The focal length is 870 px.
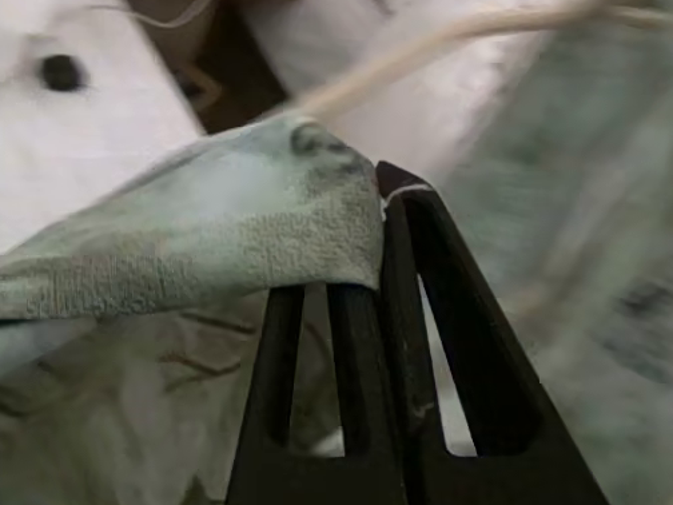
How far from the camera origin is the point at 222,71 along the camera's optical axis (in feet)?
6.703

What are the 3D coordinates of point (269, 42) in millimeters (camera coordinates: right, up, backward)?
(-151, 458, -1871)

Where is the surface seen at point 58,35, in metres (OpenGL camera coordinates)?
(-0.386, 0.299, -1.164)

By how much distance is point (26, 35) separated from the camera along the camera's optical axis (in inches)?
39.50

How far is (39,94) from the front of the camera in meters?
1.073

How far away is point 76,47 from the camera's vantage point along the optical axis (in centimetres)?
116.8

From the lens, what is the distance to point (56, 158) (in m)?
1.004

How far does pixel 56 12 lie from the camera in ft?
3.406

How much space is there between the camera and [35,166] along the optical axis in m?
0.978

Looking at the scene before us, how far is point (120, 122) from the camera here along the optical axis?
3.623ft

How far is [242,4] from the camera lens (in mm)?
1946

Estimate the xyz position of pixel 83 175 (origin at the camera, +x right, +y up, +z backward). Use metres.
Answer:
(-0.299, 0.090, -0.998)
